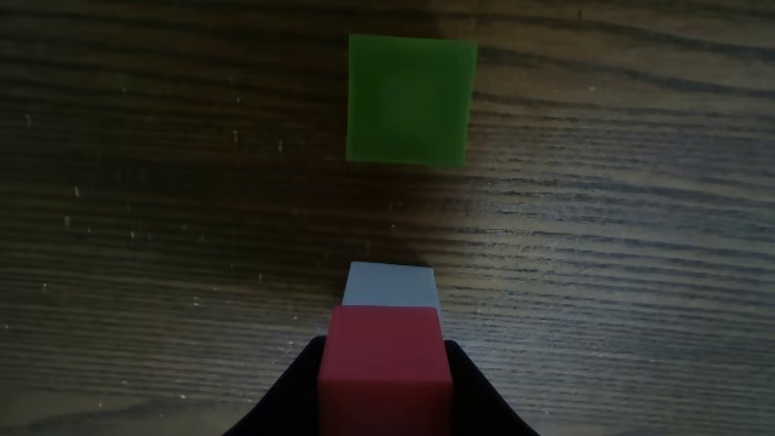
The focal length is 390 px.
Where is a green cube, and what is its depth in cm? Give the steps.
Position in the image: (411, 99)
Opposite edges: (406, 163), (413, 37)
Size in the image = √((413 - 406)² + (163 - 37)²) = 126 px
Actual size ≈ 2.5 cm
Depth = focal length · actual size / size in the image = 390 · 2.5 / 126 = 7.7 cm
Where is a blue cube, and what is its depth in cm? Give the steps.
Position in the image: (390, 287)
Opposite edges: (346, 282), (435, 287)
Size in the image = √((435 - 346)² + (287 - 282)²) = 89 px
Actual size ≈ 2.5 cm
Depth = focal length · actual size / size in the image = 390 · 2.5 / 89 = 11.0 cm
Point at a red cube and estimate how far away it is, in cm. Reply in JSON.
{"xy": [385, 368], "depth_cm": 7.7}
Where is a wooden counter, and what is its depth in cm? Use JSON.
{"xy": [147, 218], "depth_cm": 12.0}
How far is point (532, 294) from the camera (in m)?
0.12
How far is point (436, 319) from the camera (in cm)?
9.3
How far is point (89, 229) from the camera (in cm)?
12.2
